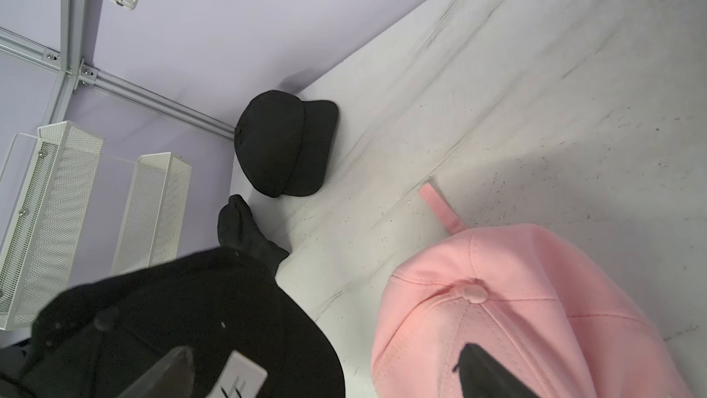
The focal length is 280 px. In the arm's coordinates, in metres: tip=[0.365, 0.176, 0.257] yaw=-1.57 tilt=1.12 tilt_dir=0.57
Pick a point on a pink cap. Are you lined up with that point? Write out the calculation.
Pink cap: at (507, 288)
Going straight down, the gripper lands at: (531, 341)
Offset right in the image ≈ 0.021 m, after correcting for the viewing angle (in raw pixels, the point is left of the landing spot)
Offset up in the image ≈ 0.032 m
Image right, in the arm's axes = (cos(yaw), sin(yaw)) = (cos(-1.57), sin(-1.57)) = (0.001, -1.000)
Image up, in the arm's axes = (-sin(yaw), cos(yaw)) = (1.000, 0.001)
Move = offset right · image right + offset up · image up = 0.021 · (0.001, -1.000) + 0.032 · (1.000, 0.001) = (0.032, -0.021) m
New position = tip + move = (0.365, 0.176) + (0.032, -0.021) = (0.397, 0.155) m
Distance to move = √(0.032² + (-0.021)²) = 0.038 m
Lined up (within 0.02 m)? 0.038 ≥ 0.02, so no
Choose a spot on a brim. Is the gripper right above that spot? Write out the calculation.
Brim: at (306, 180)
Going straight down, the gripper lands at: (531, 341)
Offset right in the image ≈ -0.289 m
Offset up in the image ≈ 0.242 m
Image right, in the arm's axes = (cos(yaw), sin(yaw)) = (cos(-1.57), sin(-1.57)) = (0.001, -1.000)
Image up, in the arm's axes = (-sin(yaw), cos(yaw)) = (1.000, 0.001)
Move = offset right · image right + offset up · image up = -0.289 · (0.001, -1.000) + 0.242 · (1.000, 0.001) = (0.242, 0.289) m
New position = tip + move = (0.365, 0.176) + (0.242, 0.289) = (0.607, 0.465) m
Distance to move = √(0.242² + 0.289²) = 0.377 m
Lined up (within 0.02 m)? 0.377 ≥ 0.02, so no
